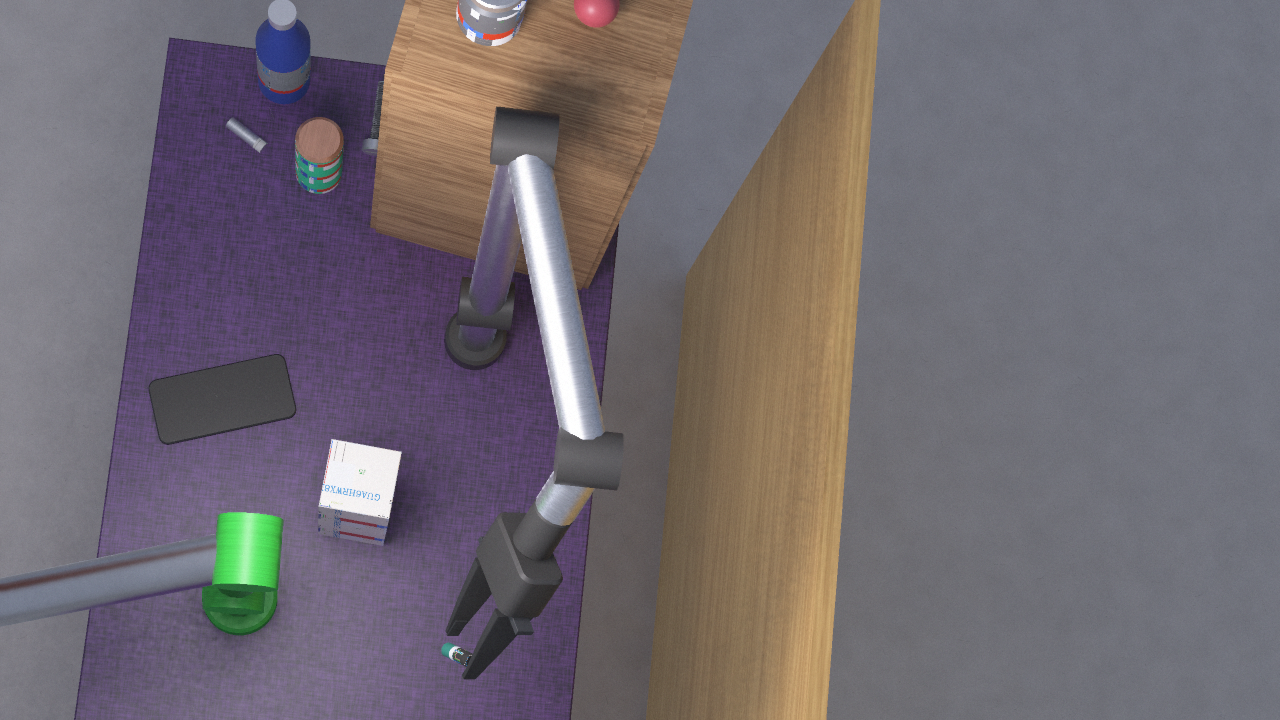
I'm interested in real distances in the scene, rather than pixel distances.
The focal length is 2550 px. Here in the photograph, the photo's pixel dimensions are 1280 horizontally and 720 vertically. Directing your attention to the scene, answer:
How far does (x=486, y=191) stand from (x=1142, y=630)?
1578 millimetres

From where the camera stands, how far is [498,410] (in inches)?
113.90

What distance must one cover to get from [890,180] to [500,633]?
1668mm

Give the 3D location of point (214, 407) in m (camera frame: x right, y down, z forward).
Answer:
(-0.476, 0.053, 2.844)

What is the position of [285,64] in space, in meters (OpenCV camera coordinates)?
(-0.390, -0.325, 2.798)

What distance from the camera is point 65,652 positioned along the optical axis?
3592 mm

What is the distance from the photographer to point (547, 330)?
7.500 feet

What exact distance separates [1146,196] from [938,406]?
479 millimetres

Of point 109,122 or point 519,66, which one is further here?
point 109,122

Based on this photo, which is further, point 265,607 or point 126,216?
point 126,216

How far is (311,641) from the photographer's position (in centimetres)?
281.3

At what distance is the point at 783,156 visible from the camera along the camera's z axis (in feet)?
9.86

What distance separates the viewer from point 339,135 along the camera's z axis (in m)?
2.80

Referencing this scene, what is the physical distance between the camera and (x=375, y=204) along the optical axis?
281.7cm

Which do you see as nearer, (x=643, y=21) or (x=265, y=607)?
(x=643, y=21)

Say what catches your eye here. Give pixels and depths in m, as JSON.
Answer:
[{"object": "battery", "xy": [246, 134], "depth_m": 2.907}, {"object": "bottle", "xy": [283, 54], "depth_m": 2.783}]

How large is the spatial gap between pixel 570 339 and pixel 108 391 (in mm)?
1563

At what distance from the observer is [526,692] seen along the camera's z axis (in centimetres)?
283.2
